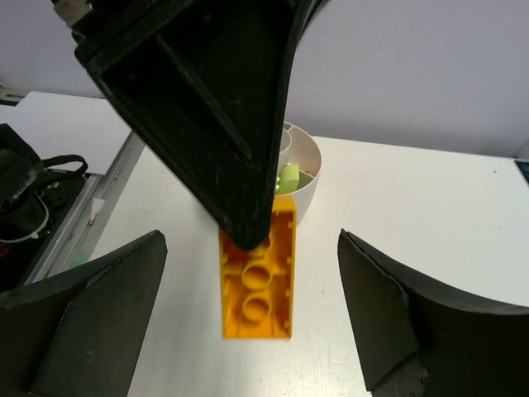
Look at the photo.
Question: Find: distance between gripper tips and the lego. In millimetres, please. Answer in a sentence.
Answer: That's about 19 mm.

